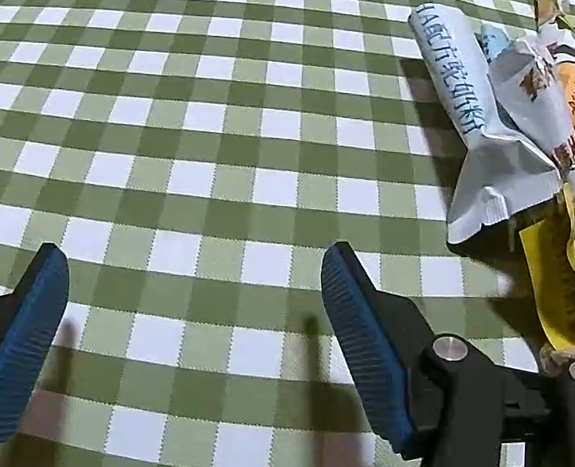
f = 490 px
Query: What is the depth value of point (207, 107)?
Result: roughly 18.2 centimeters
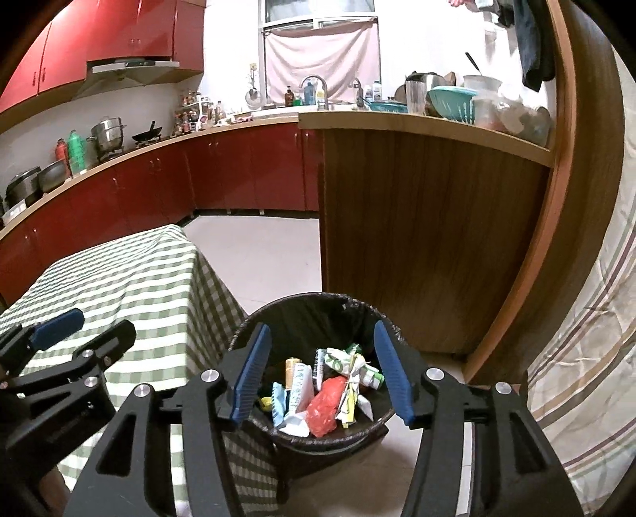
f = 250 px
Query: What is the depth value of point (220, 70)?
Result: roughly 162.1 centimeters
